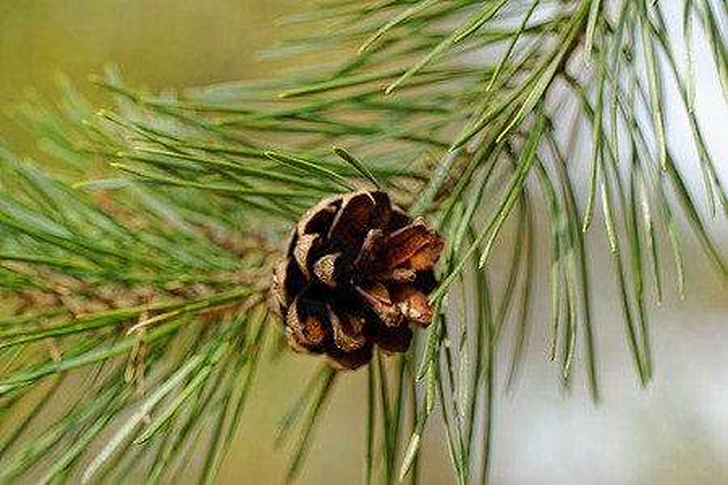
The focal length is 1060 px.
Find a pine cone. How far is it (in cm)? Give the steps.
Location: (355, 278)
Edge pixels: (308, 353), (400, 210)
Apparent size = sqrt((400 - 308)**2 + (353 - 210)**2) = 170 px
Physical size ~ 3.8 cm
Depth = focal length * physical size / apparent size = 1060 * 3.8 / 170 = 23.7 cm
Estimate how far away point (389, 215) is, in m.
0.241
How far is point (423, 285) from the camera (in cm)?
24.1
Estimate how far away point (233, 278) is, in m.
0.292
